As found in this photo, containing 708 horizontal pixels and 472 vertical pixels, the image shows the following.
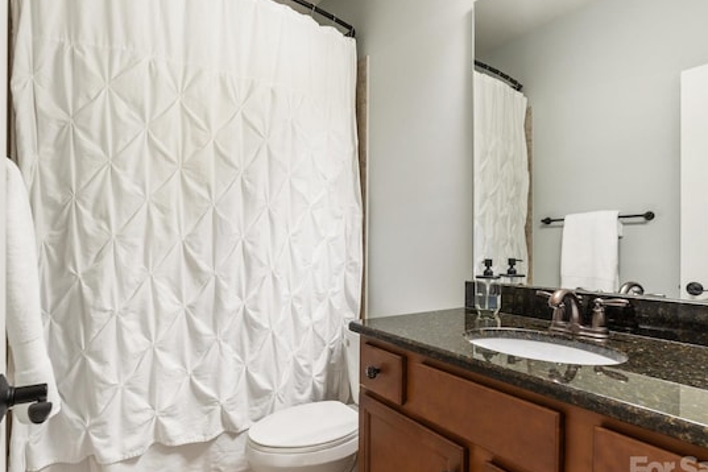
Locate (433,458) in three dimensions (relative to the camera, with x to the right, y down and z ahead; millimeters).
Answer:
(194, 550, 968)

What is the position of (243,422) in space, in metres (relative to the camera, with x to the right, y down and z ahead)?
(-0.49, 0.83, 1.73)

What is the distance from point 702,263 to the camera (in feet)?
3.46

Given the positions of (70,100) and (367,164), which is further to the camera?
(367,164)

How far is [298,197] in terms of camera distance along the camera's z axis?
195 cm

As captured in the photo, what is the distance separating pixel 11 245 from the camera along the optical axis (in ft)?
3.01

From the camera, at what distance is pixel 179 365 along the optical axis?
160cm

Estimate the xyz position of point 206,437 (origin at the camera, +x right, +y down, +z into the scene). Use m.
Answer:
(-0.63, 0.86, 1.64)

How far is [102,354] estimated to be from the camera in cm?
144

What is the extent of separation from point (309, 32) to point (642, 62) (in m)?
1.45

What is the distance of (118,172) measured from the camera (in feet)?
4.93

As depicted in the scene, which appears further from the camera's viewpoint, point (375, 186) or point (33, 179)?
point (375, 186)

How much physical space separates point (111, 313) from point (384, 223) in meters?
1.29

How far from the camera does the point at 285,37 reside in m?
1.96

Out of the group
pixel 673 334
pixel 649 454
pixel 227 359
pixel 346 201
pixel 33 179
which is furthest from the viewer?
pixel 346 201

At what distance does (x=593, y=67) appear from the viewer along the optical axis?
1290mm

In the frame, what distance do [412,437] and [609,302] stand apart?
669mm

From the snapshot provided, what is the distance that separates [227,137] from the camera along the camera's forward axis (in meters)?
1.75

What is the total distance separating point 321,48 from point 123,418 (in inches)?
74.8

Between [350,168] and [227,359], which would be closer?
[227,359]

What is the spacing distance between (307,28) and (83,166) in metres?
1.24

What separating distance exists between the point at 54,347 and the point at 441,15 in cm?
202

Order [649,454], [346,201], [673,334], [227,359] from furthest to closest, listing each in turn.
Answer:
[346,201] → [227,359] → [673,334] → [649,454]
